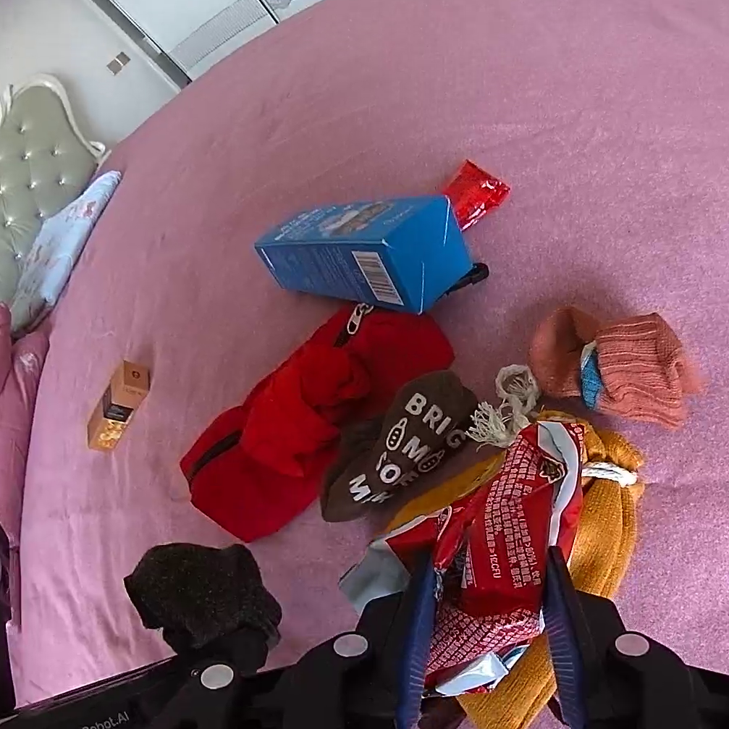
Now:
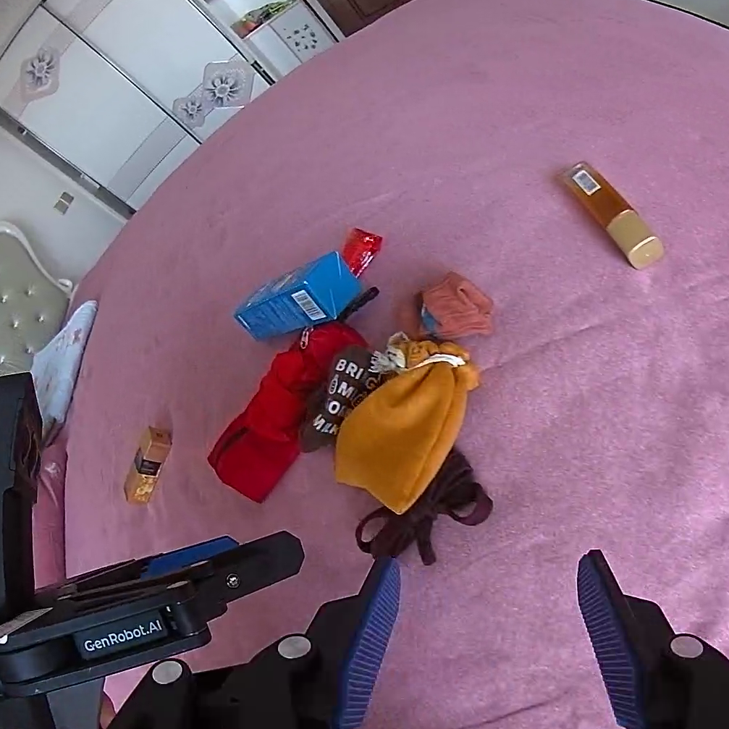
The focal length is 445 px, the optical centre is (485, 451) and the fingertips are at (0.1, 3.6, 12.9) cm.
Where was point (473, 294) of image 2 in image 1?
[690, 375]
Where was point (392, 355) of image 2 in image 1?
[509, 419]
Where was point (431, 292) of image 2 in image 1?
[620, 343]
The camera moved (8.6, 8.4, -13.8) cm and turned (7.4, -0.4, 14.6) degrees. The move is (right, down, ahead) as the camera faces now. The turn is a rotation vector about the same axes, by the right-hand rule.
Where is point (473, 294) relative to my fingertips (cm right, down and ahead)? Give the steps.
Match in image 1: (690, 375)
Lens distortion: large, but it mostly cancels out here
Without the rotation = (690, 375) rotated by (-7.4, 0.4, -14.6) degrees = (671, 384)
Shift in x = 671 − 473 = 198 px
Pixels from centre = 671 − 485 = 186 px
Depth = (focal length × move right − pixels from centre × move ahead) ÷ shift = (445 × 8.6 − 186 × (-13.8)) ÷ 198 = (3827 − (-2566.8)) ÷ 198 = 6393.8 ÷ 198 = 32.3 cm
Right of the camera ≈ -0.9 cm
Down from the camera ≈ -11.9 cm
From the fingertips = (right, down, depth) − fingertips = (-0.9, -11.9, 32.3) − (0.1, 3.6, 12.9) = (-1.0, -15.5, 19.4) cm
Is that point where the fingertips would close? no
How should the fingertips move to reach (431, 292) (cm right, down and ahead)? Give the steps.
Match in image 1: (620, 343)
Lens distortion: small
Without the rotation = (620, 343) rotated by (-7.4, 0.4, -14.6) degrees = (596, 372)
Shift in x = 596 − 431 = 165 px
Pixels from centre = 596 − 485 = 111 px
Depth = (focal length × move right − pixels from centre × move ahead) ÷ shift = (445 × 8.6 − 111 × (-13.8)) ÷ 165 = (3827 − (-1531.8)) ÷ 165 = 5358.8 ÷ 165 = 32.5 cm
Right of the camera ≈ -4.1 cm
Down from the camera ≈ -12.2 cm
From the fingertips = (right, down, depth) − fingertips = (-4.1, -12.2, 32.5) − (0.1, 3.6, 12.9) = (-4.2, -15.8, 19.6) cm
Is that point where the fingertips would close? no
